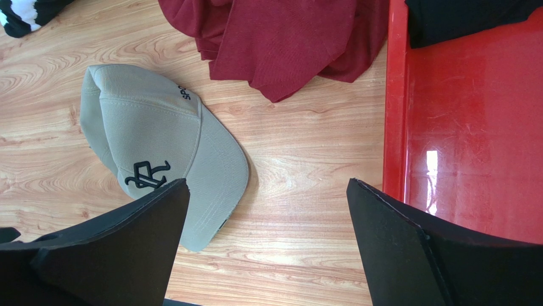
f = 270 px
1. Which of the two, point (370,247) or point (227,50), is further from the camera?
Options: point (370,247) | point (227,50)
point (227,50)
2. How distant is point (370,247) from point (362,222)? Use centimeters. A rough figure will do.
1 centimeter.
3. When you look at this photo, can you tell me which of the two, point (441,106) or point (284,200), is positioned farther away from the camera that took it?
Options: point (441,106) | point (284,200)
point (284,200)
